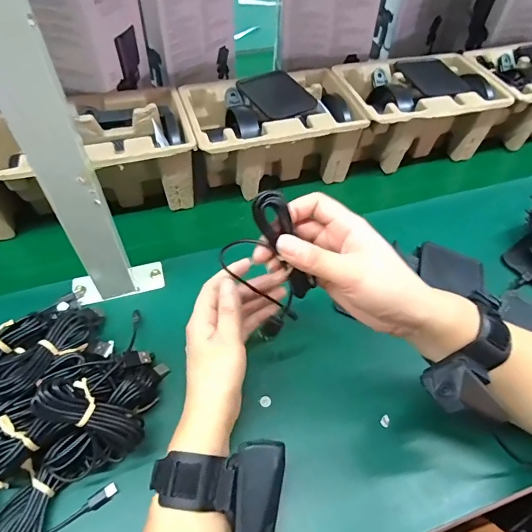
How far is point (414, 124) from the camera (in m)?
0.560
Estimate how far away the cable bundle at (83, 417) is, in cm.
31.3
